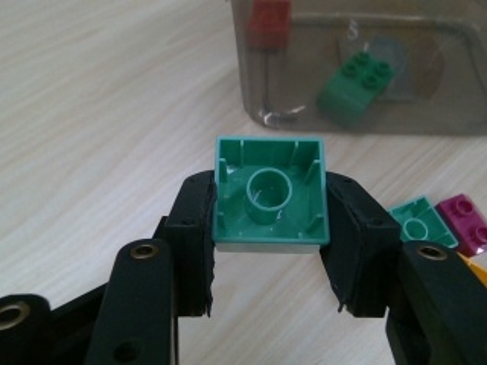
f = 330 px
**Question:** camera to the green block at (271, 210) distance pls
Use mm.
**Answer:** ~95 mm.

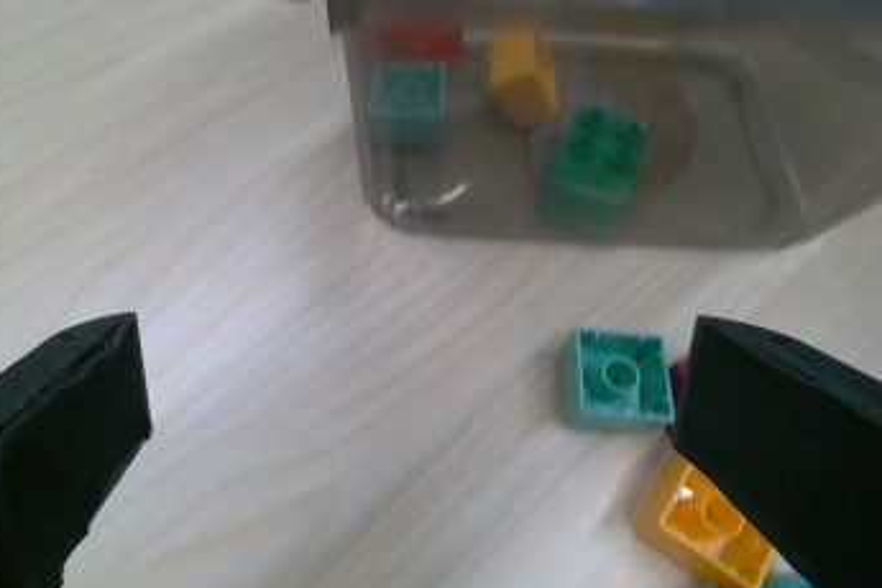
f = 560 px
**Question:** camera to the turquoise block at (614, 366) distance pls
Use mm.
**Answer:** ~198 mm.

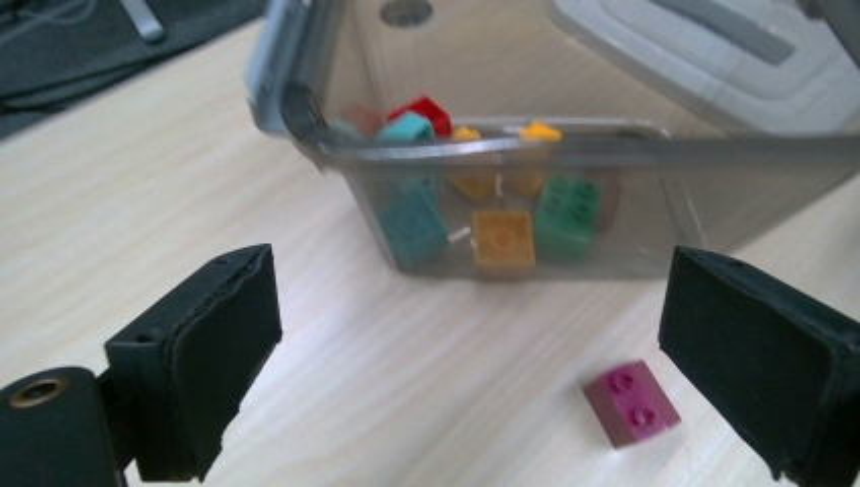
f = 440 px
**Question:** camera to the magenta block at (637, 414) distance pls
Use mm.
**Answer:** ~190 mm.

